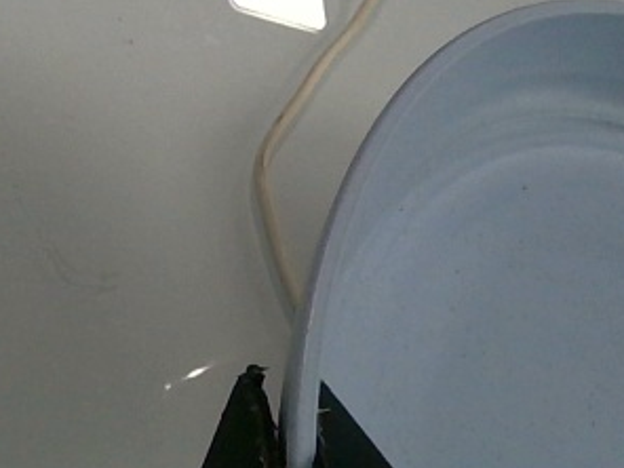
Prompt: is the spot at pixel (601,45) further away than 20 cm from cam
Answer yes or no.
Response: No.

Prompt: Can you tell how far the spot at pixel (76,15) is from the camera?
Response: 42.1 cm.

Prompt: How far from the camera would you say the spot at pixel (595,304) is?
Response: 15.7 cm.

